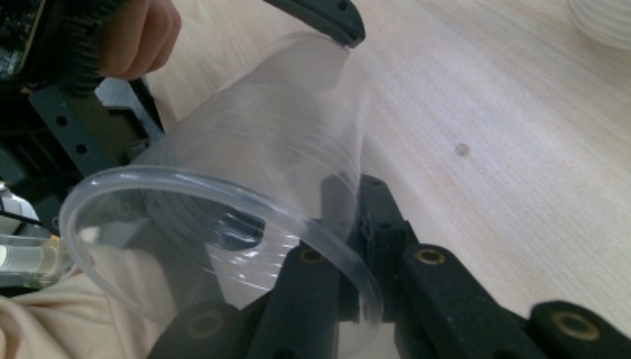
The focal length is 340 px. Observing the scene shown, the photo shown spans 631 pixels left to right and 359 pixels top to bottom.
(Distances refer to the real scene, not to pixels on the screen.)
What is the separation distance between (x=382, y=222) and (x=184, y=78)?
0.251 m

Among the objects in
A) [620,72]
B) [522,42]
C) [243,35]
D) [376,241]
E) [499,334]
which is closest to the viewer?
[499,334]

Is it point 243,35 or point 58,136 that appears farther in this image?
point 243,35

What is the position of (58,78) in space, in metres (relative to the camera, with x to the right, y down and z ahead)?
(-0.088, -0.034, 0.117)

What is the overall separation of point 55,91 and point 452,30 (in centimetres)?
17.9

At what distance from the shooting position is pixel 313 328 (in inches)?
2.07

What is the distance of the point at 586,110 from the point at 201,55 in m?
0.259

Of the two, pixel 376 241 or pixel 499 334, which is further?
pixel 376 241

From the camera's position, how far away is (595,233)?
0.415ft

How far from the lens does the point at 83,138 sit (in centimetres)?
11.3

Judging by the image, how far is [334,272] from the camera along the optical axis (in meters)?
0.067

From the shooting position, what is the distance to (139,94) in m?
0.281

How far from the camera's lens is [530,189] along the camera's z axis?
14.1 centimetres

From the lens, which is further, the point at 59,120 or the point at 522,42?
the point at 522,42

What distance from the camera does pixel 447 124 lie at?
6.51 inches

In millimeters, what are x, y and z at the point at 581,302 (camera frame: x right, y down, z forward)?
(99, 45, 123)

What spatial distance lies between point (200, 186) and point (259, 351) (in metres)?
0.036

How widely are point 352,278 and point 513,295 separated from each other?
9.7cm

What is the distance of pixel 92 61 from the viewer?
0.398 ft

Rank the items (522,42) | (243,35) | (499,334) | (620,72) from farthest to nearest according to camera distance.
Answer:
(243,35)
(522,42)
(620,72)
(499,334)

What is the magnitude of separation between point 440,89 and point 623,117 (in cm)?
7.4

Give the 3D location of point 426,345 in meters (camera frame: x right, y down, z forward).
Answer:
(0.021, 0.032, 0.064)

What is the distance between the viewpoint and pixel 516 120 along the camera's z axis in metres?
0.151
